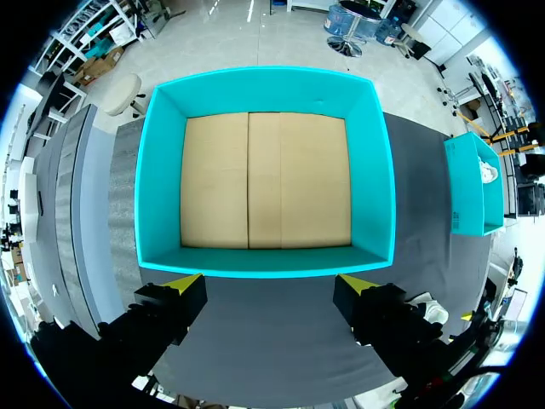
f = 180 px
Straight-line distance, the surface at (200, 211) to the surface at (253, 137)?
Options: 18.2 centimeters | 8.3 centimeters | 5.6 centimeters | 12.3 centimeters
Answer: 18.2 centimeters
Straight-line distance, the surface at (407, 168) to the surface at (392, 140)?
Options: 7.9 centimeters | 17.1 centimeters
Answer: 7.9 centimeters
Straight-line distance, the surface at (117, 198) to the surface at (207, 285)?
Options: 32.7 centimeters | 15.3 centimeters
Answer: 32.7 centimeters
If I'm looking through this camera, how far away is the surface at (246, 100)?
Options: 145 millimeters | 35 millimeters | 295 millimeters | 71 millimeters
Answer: 295 millimeters
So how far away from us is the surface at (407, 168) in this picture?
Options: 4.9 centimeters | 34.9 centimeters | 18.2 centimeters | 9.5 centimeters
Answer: 34.9 centimeters
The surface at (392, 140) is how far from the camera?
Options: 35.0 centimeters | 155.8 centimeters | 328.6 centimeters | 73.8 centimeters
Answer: 35.0 centimeters
